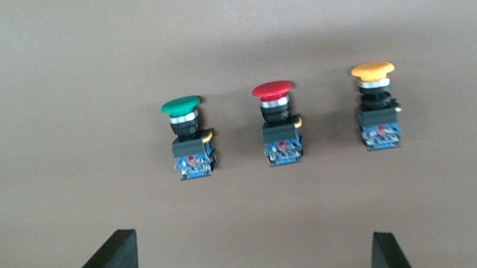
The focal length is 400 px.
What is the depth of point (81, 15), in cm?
40.2
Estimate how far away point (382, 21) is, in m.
0.385
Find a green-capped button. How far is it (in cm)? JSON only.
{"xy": [177, 108], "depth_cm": 38.3}
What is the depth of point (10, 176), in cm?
44.5
